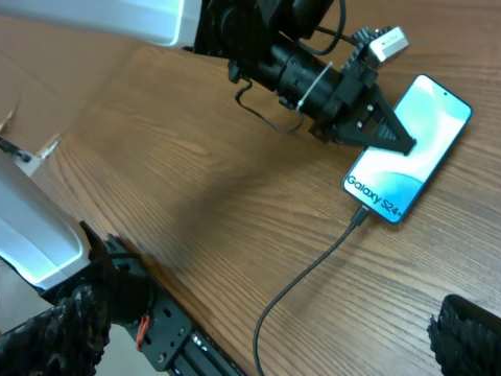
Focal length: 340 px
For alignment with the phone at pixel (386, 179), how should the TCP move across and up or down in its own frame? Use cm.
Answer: 11.9 to the right, 7.4 down
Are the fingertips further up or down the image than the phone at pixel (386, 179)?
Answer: down
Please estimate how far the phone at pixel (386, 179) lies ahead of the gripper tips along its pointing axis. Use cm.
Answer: 26.7
